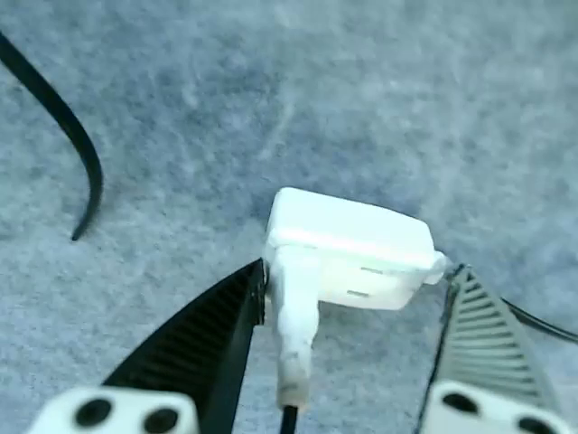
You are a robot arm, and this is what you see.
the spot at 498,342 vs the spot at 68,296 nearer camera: spot at 498,342
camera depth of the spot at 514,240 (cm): 13.2
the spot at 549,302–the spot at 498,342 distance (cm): 7.3
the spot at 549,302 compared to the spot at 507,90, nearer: spot at 507,90
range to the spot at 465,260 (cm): 13.9
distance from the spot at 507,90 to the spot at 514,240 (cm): 5.0
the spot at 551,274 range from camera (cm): 13.9
